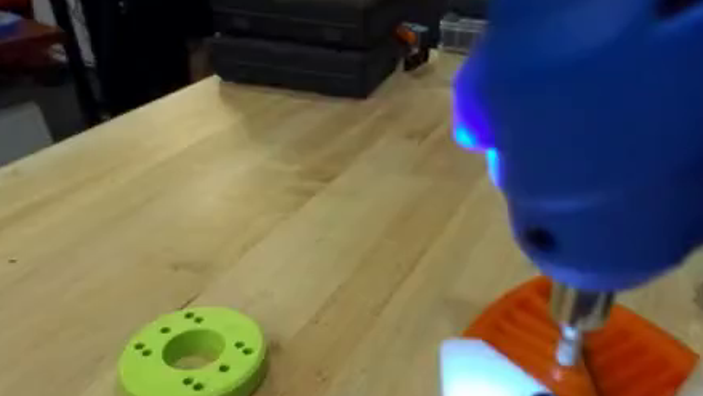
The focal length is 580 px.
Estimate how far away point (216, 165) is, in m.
0.625
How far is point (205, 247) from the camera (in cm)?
49.8
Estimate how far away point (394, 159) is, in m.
0.653
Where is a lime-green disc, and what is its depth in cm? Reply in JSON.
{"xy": [191, 359], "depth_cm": 38.5}
